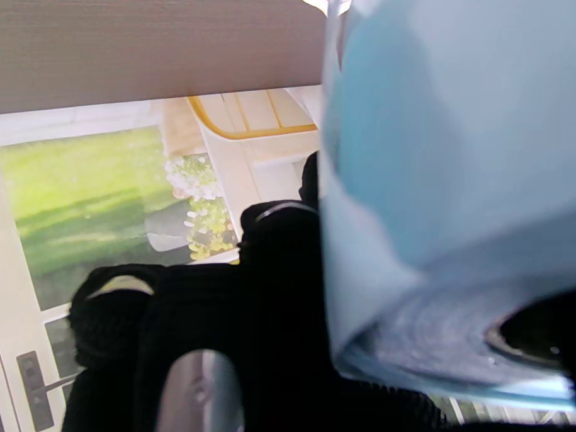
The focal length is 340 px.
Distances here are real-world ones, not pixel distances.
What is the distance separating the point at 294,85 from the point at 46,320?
1.446ft

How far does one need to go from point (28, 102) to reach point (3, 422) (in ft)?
1.018

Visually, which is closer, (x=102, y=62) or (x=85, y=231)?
(x=102, y=62)

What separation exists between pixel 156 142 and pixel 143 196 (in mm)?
73

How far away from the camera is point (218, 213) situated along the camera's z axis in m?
0.421

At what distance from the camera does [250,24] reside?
0.321 metres

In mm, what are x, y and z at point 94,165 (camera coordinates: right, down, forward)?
(-218, -57, 372)

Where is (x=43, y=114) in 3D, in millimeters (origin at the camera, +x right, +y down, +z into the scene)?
(-270, -111, 361)

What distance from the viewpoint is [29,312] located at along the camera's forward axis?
0.324 metres

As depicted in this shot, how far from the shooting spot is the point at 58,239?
343mm

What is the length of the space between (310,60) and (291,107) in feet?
0.261

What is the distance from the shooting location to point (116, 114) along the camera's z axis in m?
0.398

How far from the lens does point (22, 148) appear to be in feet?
1.136

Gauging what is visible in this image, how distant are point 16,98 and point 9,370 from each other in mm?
262

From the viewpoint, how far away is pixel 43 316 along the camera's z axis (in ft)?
1.075

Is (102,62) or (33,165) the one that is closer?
(102,62)

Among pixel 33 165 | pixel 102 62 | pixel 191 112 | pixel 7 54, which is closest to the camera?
pixel 7 54

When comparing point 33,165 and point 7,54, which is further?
point 33,165

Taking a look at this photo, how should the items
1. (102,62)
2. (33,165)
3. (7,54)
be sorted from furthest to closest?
1. (33,165)
2. (102,62)
3. (7,54)

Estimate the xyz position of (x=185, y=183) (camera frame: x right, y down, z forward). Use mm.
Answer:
(-125, -40, 411)

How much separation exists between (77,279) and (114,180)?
0.372 feet

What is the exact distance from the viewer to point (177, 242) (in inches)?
15.31

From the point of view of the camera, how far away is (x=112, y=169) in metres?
0.379
